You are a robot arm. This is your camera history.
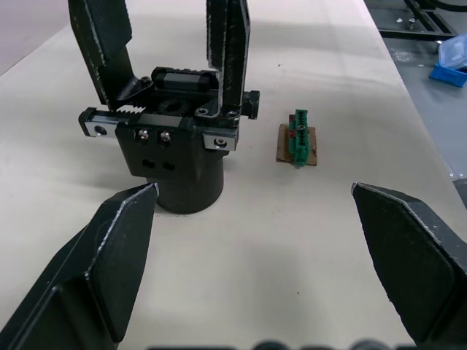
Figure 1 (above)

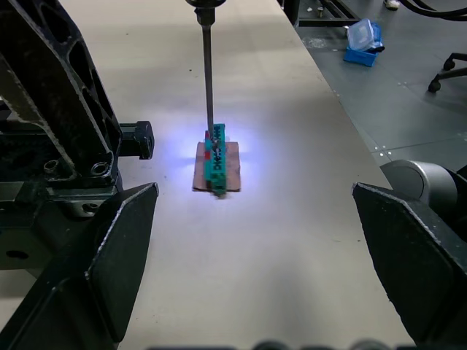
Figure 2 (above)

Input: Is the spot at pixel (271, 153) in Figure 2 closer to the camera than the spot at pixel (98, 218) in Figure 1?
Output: No
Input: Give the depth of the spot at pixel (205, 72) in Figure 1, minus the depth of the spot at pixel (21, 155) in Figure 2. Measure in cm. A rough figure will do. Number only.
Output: 5
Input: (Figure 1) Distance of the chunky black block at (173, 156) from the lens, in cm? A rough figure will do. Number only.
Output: 12
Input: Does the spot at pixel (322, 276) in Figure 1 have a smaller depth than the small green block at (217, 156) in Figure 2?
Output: Yes
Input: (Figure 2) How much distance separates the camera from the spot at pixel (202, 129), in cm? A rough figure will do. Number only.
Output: 20
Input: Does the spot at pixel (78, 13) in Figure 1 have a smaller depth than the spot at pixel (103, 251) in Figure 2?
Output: No
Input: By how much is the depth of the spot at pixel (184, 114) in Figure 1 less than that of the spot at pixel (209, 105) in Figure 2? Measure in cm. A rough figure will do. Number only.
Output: 3
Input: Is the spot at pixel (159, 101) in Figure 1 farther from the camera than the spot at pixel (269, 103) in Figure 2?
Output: No
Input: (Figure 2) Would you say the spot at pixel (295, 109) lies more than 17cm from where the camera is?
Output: Yes
